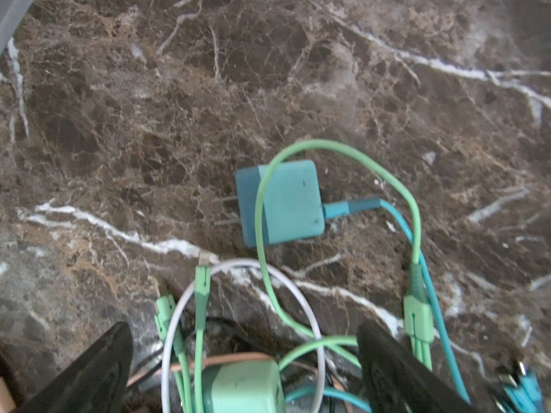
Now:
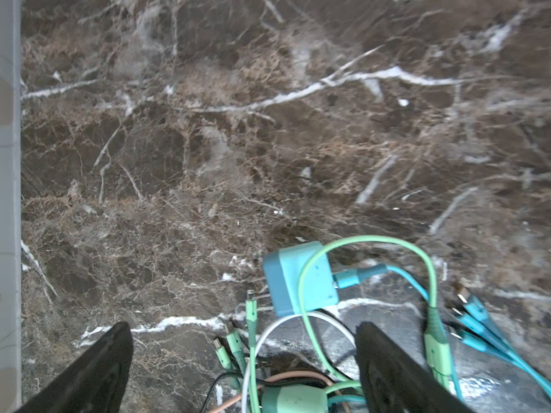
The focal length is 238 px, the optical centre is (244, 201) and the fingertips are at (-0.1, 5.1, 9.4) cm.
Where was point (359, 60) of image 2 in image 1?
[532, 75]
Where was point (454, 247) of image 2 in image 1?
[546, 315]
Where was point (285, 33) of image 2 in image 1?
[471, 2]
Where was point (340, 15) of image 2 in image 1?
[532, 21]
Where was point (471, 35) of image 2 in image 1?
out of view
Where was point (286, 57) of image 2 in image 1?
[461, 26]
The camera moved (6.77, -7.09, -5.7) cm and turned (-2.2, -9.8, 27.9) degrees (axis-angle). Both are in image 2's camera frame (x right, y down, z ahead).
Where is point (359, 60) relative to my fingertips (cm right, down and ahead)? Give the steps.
Match in image 1: (532, 75)
Lens distortion: small
Corrected for the turn = (532, 75) rotated by (2.2, 9.8, -27.9) degrees = (537, -137)
Parallax in y = -137 - 60 = -197 px
Pixels from centre = -137 - 201 = -338 px
Depth = (focal length * move down - pixels from centre * move ahead) / parallax = (238 * (-7.09) - (-338) * (-5.7)) / (-197) = (-1687.42 - 1926.6) / (-197) = -3614.02 / (-197) = 18.3 cm
Right of the camera: about 9.0 cm
Down from the camera: about -10.1 cm
From the fingertips = (right, down, depth) - fingertips = (9.0, -10.1, 18.3) - (-0.1, 5.1, 9.4) = (9.1, -15.2, 8.9) cm
Is that point where the fingertips would close? no
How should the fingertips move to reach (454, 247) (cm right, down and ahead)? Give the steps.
Match in image 1: (546, 315)
Lens distortion: small
Corrected for the turn = (546, 315) rotated by (2.2, 9.8, -27.9) degrees = (706, 126)
Parallax in x = 706 - 454 = 252 px
Pixels from centre = 706 - 244 = 462 px
Depth = (focal length * move right - pixels from centre * move ahead) / parallax = (238 * 6.77 - 462 * (-5.7)) / 252 = (1611.26 - (-2633.4)) / 252 = 4244.66 / 252 = 16.8 cm
Right of the camera: about 14.9 cm
Down from the camera: about 3.0 cm
From the fingertips = (right, down, depth) - fingertips = (14.9, 3.0, 16.8) - (-0.1, 5.1, 9.4) = (15.0, -2.1, 7.4) cm
Is that point where the fingertips would close? no
